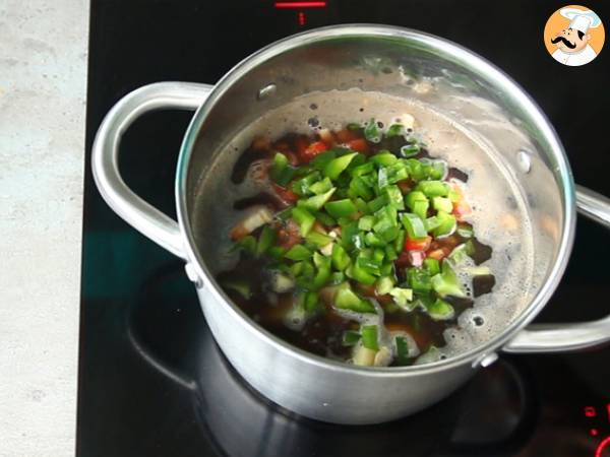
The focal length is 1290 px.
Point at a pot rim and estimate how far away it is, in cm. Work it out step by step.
Pixel: (462, 60)
Edges: (184, 136), (571, 240)
Apparent size = sqrt((571 - 184)**2 + (240 - 136)**2) = 401 px
Physical size ~ 20.6 cm
Distance from the camera = focal length * physical size / apparent size = 1290 * 20.6 / 401 = 66.3 cm
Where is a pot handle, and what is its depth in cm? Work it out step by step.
Pixel: (110, 157)
Edges: (134, 226), (148, 84)
Apparent size = sqrt((148 - 134)**2 + (226 - 84)**2) = 143 px
Physical size ~ 7.3 cm
Distance from the camera = focal length * physical size / apparent size = 1290 * 7.3 / 143 = 65.9 cm
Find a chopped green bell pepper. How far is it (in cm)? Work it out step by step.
Pixel: (352, 301)
Edges: (337, 294), (375, 312)
Apparent size = sqrt((375 - 337)**2 + (312 - 294)**2) = 42 px
Physical size ~ 2.3 cm
Distance from the camera = focal length * physical size / apparent size = 1290 * 2.3 / 42 = 70.6 cm
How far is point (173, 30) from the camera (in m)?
0.802
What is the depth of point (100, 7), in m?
0.805
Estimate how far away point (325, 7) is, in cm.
81.0
